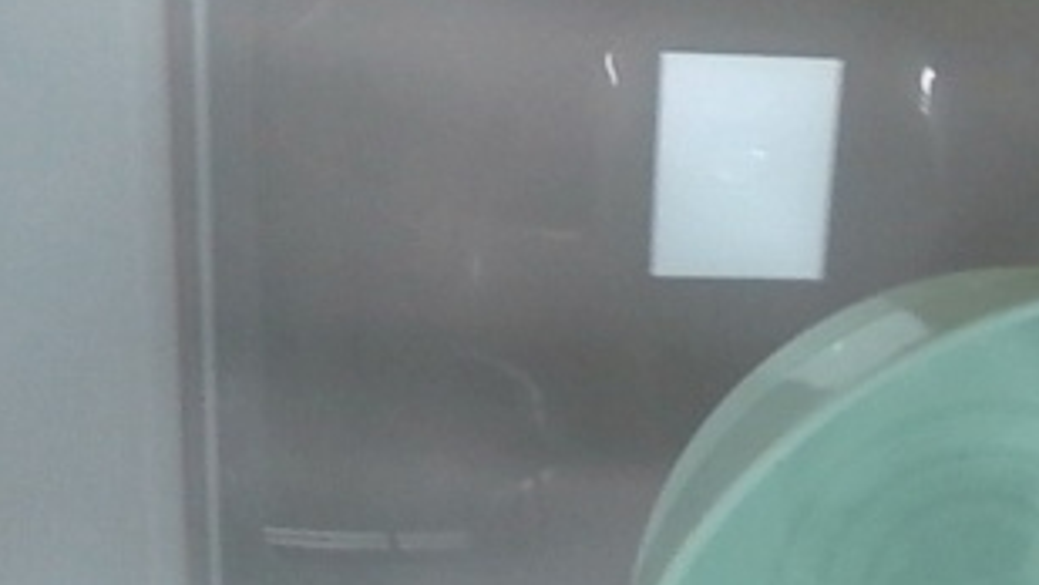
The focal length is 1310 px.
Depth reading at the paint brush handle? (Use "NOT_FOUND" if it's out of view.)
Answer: NOT_FOUND
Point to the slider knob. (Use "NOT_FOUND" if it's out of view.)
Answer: NOT_FOUND
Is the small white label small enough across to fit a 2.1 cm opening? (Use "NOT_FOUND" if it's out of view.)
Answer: no
